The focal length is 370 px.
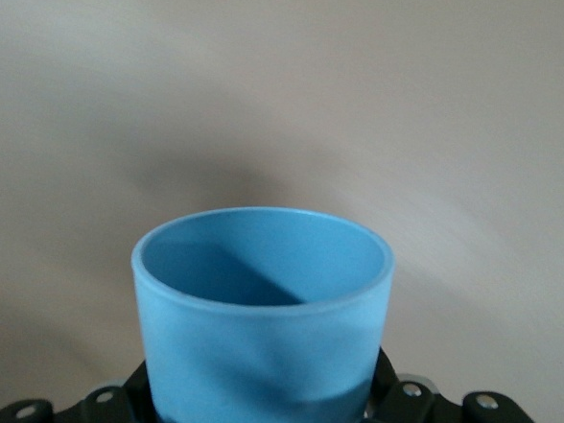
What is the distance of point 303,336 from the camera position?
87 mm

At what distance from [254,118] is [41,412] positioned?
0.555 ft

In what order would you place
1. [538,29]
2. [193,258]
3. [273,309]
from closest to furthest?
[273,309] → [193,258] → [538,29]

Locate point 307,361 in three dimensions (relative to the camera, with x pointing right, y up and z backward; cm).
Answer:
(0.6, -3.7, -9.0)

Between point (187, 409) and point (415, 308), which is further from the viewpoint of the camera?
point (415, 308)

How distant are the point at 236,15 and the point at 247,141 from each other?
74 millimetres

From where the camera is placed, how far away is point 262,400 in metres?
0.092

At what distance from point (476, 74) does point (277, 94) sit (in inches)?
4.57

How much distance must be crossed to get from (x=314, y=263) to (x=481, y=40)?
16.9 cm

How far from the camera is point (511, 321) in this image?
0.218 meters

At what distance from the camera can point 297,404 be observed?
95 mm

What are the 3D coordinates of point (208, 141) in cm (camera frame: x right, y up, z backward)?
(-4.4, 4.2, -22.4)

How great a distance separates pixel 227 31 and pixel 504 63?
162 millimetres

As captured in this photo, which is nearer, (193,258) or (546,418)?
(193,258)

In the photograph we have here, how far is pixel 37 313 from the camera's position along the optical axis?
239mm

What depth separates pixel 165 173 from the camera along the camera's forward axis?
8.96 inches

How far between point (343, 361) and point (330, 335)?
0.037 feet

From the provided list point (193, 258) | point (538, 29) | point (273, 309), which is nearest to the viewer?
point (273, 309)

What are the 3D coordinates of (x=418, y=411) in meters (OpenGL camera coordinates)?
(0.037, -0.054, -0.097)

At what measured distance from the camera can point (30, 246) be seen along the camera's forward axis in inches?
9.33

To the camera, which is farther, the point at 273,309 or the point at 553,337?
the point at 553,337

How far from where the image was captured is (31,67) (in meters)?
0.229

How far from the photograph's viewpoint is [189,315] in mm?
86
